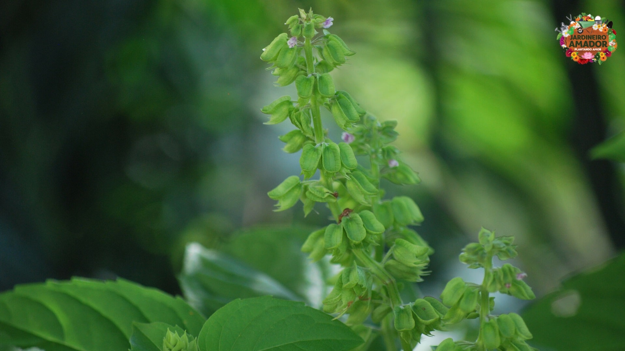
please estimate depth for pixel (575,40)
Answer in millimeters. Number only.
213

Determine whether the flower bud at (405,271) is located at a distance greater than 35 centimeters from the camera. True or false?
False

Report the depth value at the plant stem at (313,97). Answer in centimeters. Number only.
14.4

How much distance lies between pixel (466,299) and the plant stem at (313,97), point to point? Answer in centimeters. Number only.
4.5

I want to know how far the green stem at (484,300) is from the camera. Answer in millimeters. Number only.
143

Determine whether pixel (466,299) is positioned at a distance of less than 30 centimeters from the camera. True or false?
True

